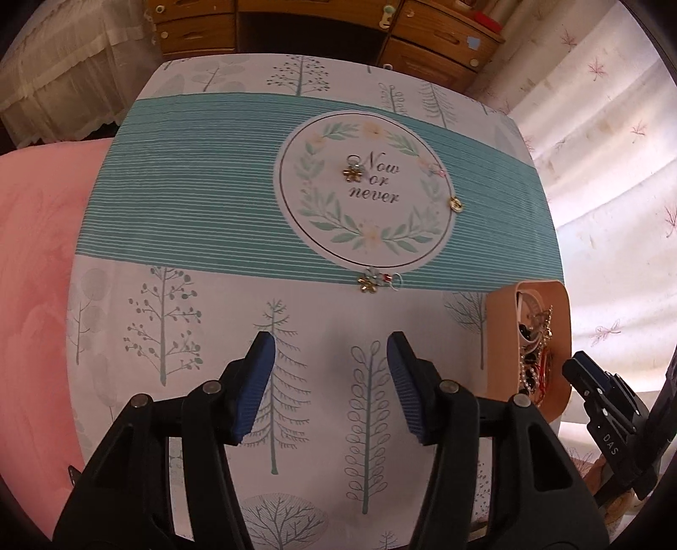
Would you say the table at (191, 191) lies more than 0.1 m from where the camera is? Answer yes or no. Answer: Yes.
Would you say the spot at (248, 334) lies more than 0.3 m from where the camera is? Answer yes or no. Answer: No.
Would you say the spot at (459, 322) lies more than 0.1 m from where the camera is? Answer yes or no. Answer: Yes.
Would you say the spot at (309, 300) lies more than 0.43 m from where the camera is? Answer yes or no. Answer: No.
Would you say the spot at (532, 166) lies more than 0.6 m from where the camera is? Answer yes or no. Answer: No.
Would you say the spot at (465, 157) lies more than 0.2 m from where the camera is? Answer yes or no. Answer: Yes.
